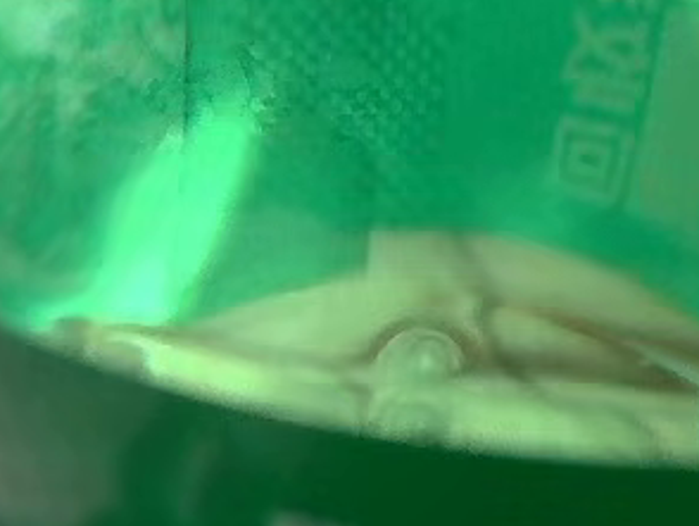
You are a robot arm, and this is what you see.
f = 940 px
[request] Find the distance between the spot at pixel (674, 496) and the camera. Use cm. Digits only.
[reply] 6.7
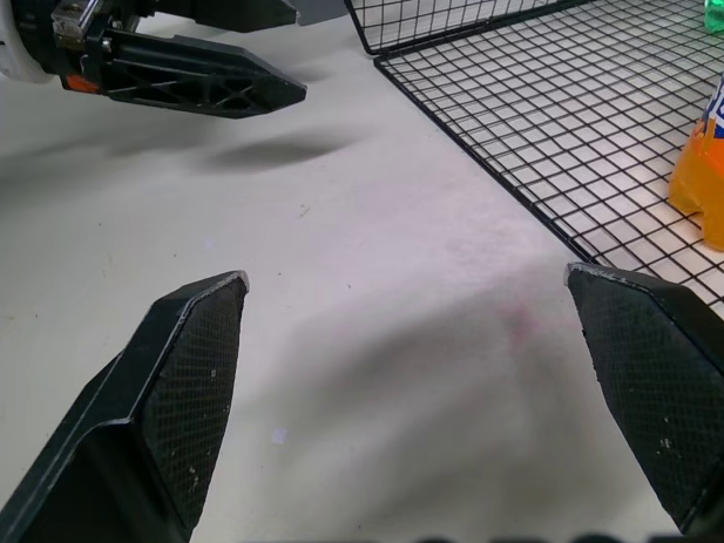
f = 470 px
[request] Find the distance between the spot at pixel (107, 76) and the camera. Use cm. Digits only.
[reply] 17.9
